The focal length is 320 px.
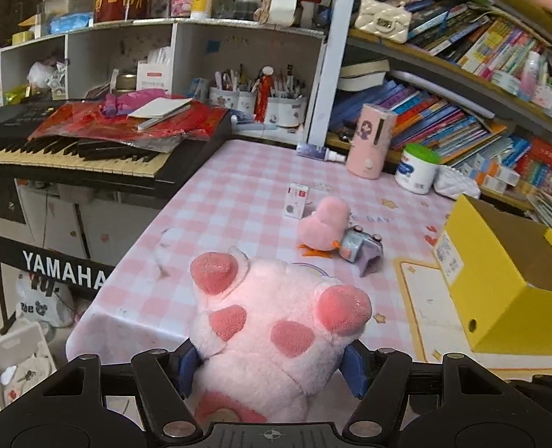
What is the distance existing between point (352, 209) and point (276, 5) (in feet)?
1.535

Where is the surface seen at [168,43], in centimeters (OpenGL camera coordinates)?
(-36.8, 64.3, -94.3)

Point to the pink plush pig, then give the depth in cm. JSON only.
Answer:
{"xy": [273, 328], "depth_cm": 11.4}

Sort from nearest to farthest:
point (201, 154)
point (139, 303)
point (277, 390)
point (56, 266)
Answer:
point (277, 390)
point (139, 303)
point (201, 154)
point (56, 266)

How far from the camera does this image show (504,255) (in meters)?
0.313

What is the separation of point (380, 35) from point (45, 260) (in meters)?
1.182

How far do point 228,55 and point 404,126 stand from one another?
608 mm

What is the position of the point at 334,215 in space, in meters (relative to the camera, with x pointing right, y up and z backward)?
(0.076, 0.012, -0.409)

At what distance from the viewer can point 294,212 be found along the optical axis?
51.1 centimetres

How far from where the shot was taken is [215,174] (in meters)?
0.611

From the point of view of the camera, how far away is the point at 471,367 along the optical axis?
7.7cm

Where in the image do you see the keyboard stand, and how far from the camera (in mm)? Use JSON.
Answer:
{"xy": [64, 270], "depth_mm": 867}

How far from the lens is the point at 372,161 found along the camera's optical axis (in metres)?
0.698

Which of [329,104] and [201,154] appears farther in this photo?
[329,104]

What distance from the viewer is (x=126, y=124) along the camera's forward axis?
62.5cm

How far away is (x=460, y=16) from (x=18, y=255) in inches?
61.96

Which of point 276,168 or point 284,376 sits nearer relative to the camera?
point 284,376

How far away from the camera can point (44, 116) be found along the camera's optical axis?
2.302 feet

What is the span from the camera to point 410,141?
0.820 m
